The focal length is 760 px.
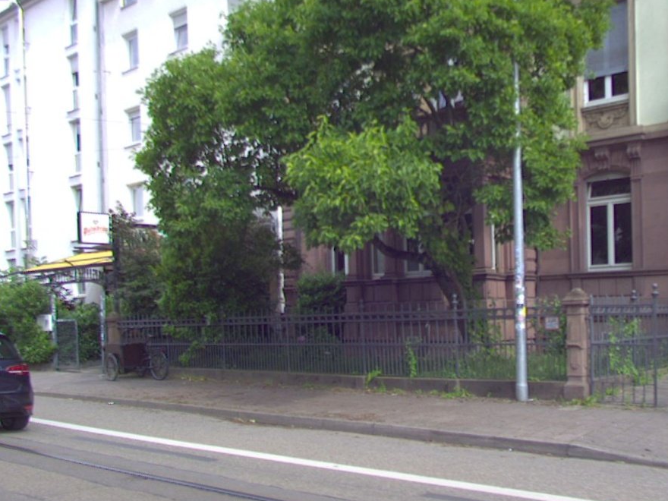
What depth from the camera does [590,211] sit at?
17586 millimetres

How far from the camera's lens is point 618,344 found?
12.1 metres

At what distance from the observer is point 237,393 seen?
15788mm

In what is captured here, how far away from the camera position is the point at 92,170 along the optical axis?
3284 cm

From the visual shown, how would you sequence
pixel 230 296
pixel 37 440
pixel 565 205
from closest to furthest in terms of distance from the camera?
pixel 37 440 → pixel 565 205 → pixel 230 296

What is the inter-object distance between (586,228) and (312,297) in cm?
745

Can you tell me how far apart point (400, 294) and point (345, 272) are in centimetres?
437

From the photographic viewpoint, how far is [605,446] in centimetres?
836

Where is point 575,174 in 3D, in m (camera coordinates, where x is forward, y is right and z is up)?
(12.17, 3.94, 1.21)

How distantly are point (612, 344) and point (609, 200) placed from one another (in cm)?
612

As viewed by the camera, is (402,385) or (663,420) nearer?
(663,420)

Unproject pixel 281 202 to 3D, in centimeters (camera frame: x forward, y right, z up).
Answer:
(1593, -105, 94)

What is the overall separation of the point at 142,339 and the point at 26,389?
11.2 meters

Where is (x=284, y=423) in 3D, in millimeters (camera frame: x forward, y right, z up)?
(11694, -755, -2603)

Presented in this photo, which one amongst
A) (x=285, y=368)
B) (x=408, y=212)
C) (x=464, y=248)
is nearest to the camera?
(x=408, y=212)

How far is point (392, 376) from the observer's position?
14.8 m

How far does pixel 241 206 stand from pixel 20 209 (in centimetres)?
2651

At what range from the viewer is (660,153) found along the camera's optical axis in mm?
16286

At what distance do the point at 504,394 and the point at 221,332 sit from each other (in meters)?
7.62

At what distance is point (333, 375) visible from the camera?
53.4ft

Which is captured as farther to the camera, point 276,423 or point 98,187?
point 98,187

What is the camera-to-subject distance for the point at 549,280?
17.9 meters

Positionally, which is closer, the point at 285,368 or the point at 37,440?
the point at 37,440
